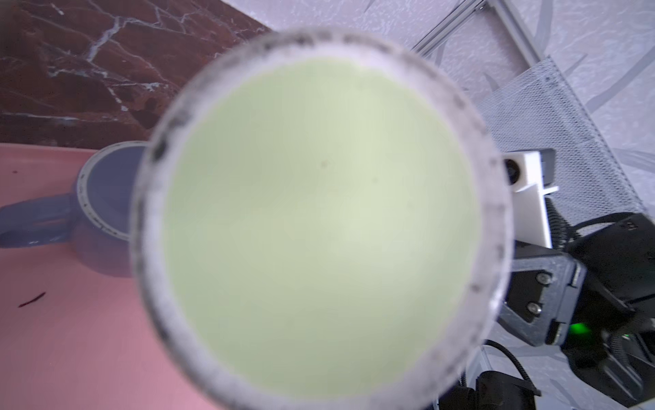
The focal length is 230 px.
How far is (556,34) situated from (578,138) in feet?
0.78

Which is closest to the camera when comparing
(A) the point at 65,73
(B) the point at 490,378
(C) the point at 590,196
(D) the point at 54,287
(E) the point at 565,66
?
(D) the point at 54,287

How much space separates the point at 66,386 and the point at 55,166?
16.1 cm

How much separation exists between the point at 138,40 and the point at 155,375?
35.2 centimetres

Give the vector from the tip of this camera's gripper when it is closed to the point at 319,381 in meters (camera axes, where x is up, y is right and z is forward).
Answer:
(0.009, -0.001, -0.036)

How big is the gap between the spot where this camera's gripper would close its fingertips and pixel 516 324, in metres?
0.16

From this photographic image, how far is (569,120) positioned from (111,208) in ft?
2.44

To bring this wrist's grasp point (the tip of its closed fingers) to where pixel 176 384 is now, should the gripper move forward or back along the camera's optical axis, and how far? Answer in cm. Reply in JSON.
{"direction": "forward", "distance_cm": 10.6}

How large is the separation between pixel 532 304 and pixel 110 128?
406 mm

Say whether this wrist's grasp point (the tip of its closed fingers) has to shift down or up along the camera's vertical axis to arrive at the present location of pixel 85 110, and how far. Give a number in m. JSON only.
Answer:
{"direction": "up", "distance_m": 0.138}

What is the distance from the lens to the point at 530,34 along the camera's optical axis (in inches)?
21.38

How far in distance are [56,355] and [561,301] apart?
0.37m

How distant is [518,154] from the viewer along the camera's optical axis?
0.20 meters

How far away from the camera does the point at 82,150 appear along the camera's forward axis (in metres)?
0.20

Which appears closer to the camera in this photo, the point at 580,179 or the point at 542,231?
the point at 542,231

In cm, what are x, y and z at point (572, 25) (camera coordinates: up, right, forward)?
(36.8, 54.1, 50.4)

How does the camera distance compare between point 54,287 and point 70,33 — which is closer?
point 54,287

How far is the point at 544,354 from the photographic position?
1.832 ft

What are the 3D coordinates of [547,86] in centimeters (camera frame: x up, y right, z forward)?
(23.7, 47.8, 49.6)

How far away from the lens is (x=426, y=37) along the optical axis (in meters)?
0.69

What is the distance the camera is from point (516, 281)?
0.18m

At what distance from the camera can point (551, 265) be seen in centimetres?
16.3

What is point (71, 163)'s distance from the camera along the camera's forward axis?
203 millimetres

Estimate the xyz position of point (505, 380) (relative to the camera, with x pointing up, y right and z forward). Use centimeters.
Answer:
(-25.1, 27.4, 35.1)

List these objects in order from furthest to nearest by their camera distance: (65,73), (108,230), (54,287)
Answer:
(65,73) → (54,287) → (108,230)

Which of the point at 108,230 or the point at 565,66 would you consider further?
the point at 565,66

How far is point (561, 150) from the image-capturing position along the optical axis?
1.625 ft
